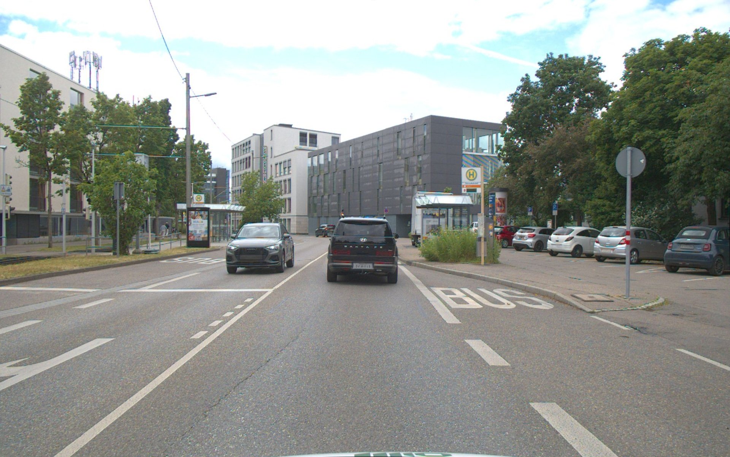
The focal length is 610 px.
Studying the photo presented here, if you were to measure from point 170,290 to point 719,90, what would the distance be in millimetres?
18554

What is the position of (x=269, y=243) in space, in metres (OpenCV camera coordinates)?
(-3.31, 0.57, 20.10)

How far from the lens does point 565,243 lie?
29.5 meters

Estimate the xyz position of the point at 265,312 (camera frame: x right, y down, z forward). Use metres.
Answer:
(-1.81, 1.43, 10.58)

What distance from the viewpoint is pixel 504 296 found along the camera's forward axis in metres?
13.5

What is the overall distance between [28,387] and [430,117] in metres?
65.1

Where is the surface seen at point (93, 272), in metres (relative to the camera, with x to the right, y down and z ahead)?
(-9.02, 1.46, 19.95)

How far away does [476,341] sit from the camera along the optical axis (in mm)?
8146

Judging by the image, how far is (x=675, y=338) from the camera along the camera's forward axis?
8412 millimetres

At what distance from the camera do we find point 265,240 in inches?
797

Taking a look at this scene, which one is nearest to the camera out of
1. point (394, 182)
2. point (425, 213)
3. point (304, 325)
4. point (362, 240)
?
point (304, 325)

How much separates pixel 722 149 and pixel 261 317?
18766 millimetres

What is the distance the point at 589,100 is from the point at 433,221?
16.0 metres

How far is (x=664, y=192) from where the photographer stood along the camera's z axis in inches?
1150

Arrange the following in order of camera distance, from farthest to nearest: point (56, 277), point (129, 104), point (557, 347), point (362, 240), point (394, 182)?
1. point (394, 182)
2. point (129, 104)
3. point (56, 277)
4. point (362, 240)
5. point (557, 347)

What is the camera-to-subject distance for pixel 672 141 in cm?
2541

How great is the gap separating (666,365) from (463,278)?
11363mm

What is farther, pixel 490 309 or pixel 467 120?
pixel 467 120

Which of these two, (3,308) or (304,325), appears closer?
(304,325)

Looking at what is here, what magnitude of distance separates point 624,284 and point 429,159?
175 feet

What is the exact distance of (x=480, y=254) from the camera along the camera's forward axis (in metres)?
22.8

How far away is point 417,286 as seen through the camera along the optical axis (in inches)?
612

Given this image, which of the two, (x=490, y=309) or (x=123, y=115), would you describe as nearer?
(x=490, y=309)
